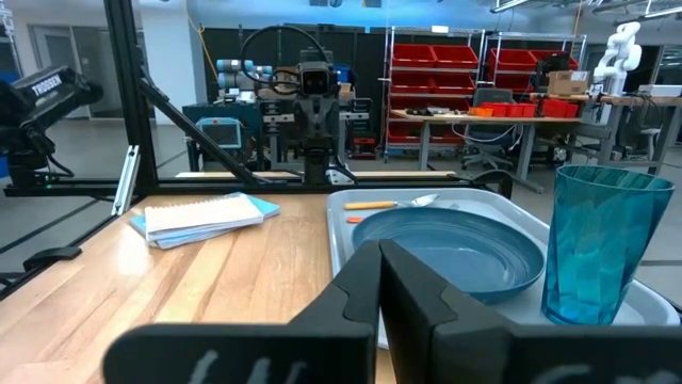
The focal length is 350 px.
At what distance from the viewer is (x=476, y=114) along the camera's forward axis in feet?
10.671

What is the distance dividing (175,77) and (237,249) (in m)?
4.118

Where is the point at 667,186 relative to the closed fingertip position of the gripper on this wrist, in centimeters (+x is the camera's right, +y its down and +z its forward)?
(27.0, -2.6, 18.6)

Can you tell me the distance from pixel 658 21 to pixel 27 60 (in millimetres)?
7603

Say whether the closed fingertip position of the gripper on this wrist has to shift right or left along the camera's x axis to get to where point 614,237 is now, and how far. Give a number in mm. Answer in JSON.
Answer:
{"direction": "right", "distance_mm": 227}

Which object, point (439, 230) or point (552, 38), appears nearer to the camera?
point (439, 230)

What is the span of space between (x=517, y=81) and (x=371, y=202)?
13.616ft

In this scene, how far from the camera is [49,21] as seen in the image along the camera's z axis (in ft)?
13.907

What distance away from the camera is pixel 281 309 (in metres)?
0.368

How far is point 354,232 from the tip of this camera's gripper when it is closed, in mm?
369

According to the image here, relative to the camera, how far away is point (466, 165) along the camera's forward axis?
13.785ft

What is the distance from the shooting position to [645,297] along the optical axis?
37.4 centimetres

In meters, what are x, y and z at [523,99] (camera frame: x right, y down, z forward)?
(1.993, -1.041, 3.771)

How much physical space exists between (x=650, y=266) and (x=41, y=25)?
6.483 metres

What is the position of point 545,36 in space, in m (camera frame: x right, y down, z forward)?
(2.505, -1.946, 4.230)

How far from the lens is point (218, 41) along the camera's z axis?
11.517 ft

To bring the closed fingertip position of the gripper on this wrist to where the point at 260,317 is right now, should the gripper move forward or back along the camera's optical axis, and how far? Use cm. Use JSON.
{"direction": "forward", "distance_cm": 24.7}

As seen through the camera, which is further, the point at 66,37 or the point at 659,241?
the point at 66,37

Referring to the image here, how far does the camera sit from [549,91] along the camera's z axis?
11.367 feet

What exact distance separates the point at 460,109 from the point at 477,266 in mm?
3694

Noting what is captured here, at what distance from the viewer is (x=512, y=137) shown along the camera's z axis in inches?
143.56

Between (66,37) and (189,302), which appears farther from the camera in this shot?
(66,37)

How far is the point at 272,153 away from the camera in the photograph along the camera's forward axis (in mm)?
2884

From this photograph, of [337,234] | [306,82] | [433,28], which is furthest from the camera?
[433,28]

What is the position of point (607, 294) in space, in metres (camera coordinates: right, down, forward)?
(0.247, 0.093, 0.319)

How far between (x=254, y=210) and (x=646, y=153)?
402.7 cm

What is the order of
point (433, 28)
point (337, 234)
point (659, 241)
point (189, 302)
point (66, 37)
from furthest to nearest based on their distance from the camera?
point (66, 37) > point (433, 28) > point (659, 241) > point (337, 234) > point (189, 302)
